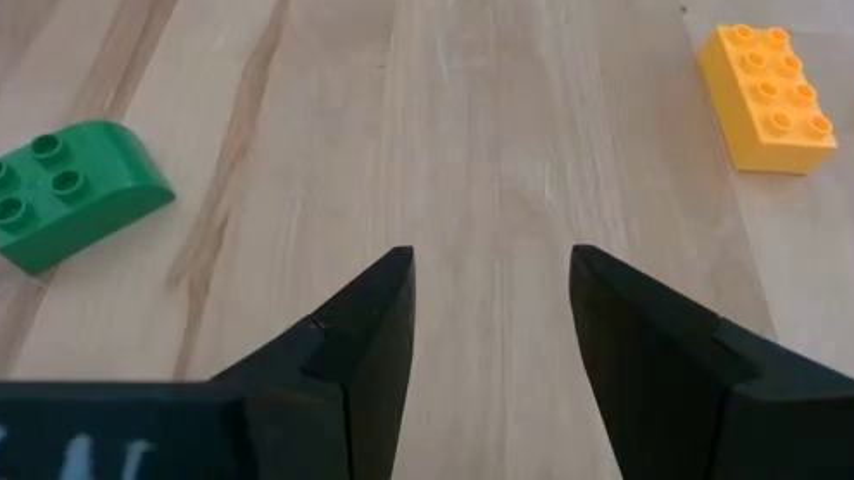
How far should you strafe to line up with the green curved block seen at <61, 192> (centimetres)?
left: 11.4
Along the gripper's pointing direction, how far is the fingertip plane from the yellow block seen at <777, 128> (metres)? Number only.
0.094
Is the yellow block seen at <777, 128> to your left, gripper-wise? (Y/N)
N.
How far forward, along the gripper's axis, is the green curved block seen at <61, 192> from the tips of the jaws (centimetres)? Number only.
4.5
